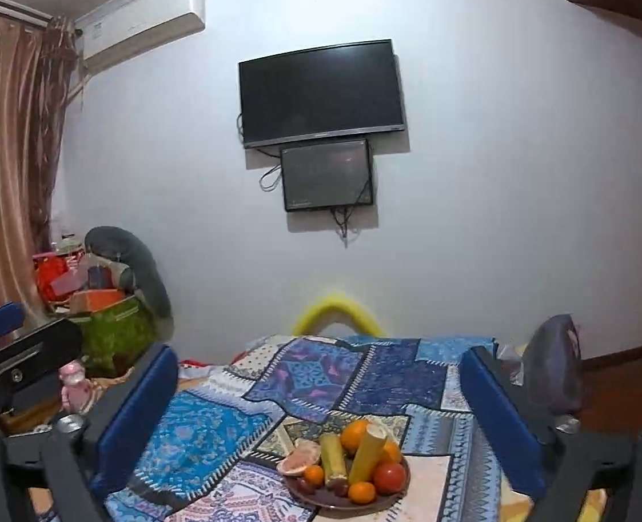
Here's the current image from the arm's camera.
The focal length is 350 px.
Please identify which of the point at column 329, row 32 and the fruit plate at column 347, row 496 is nearest the camera. -> the fruit plate at column 347, row 496
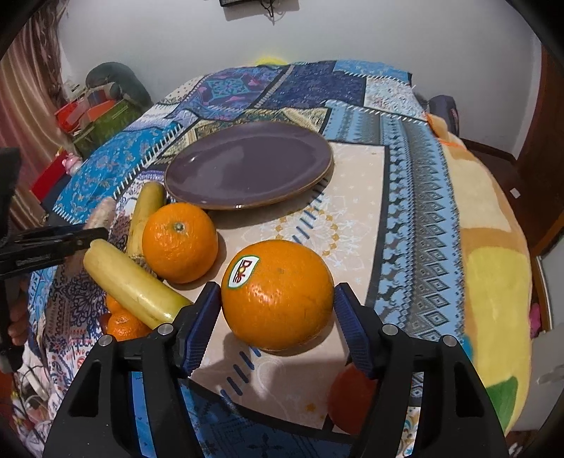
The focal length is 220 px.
Please identify which of the purple plate at column 247, row 163 and the Dole sticker at column 243, row 272 is nearest the camera. -> the Dole sticker
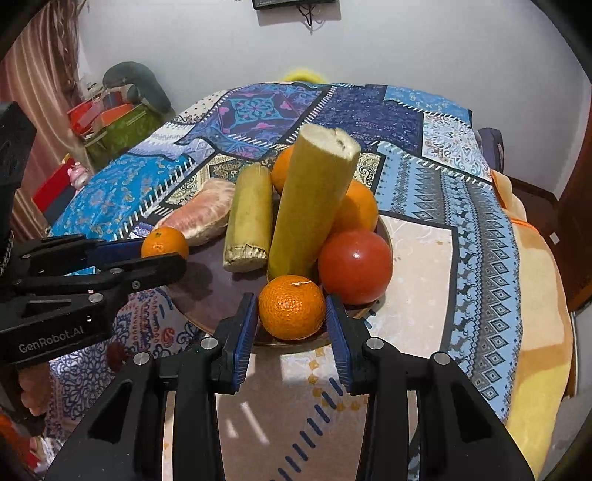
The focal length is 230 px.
Please identify which of the point at column 221, row 72 and the patterned blue patchwork cloth at column 463, row 207 is nearest the camera. -> the patterned blue patchwork cloth at column 463, row 207
